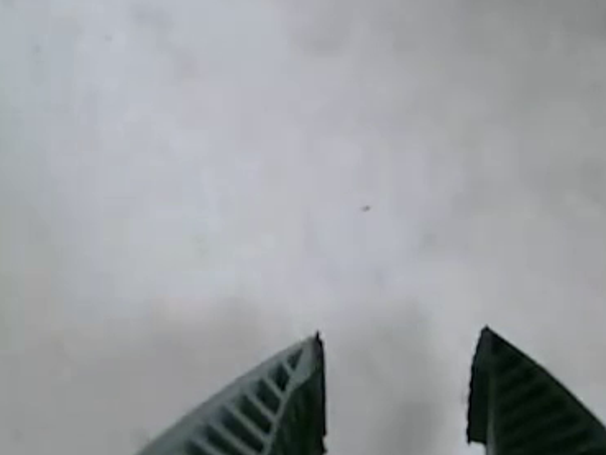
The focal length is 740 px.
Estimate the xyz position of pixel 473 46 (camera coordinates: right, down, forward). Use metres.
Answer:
(0.035, -0.037, 0.150)

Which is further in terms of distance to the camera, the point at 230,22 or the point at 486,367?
the point at 230,22

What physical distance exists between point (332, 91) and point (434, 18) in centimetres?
2.6

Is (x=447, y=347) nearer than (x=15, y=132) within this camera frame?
Yes

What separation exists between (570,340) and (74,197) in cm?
10.5

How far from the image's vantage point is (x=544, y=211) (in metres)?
0.142

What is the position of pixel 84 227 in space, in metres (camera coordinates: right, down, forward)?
(-0.046, 0.000, 0.160)

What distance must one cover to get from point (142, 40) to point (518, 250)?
0.303 feet

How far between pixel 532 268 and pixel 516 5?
55 millimetres

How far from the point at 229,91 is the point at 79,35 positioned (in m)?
0.037

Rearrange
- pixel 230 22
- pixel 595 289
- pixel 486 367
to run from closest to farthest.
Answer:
pixel 486 367, pixel 595 289, pixel 230 22

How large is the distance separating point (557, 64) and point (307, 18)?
0.053 m

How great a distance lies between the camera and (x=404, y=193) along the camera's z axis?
14.8 centimetres

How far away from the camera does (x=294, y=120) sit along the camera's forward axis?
0.509 feet

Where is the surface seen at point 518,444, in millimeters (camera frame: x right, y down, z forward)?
(29, 29, 98)

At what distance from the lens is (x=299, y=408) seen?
0.114 m

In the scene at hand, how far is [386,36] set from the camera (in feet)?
0.506

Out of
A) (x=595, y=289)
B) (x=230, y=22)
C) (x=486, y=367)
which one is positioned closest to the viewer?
(x=486, y=367)

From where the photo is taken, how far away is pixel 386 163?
0.491ft

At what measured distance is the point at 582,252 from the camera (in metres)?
0.139

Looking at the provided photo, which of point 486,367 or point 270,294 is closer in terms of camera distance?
point 486,367

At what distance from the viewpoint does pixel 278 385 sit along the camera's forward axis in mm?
118

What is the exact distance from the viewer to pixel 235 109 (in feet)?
0.520
